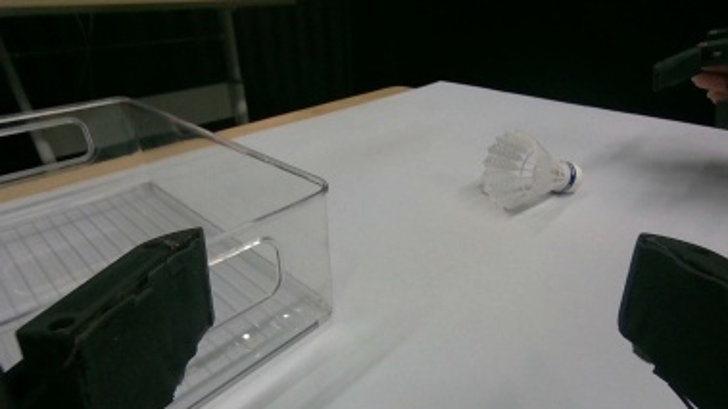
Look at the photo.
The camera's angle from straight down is 62°.
